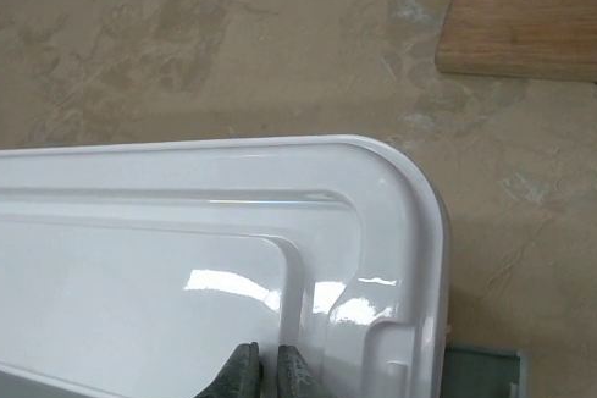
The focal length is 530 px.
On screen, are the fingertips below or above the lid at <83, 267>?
In the photo, the fingertips are below the lid at <83, 267>.
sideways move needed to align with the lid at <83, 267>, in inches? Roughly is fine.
Estimate: 3 inches left.
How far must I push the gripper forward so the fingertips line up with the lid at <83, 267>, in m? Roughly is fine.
Approximately 0.05 metres.
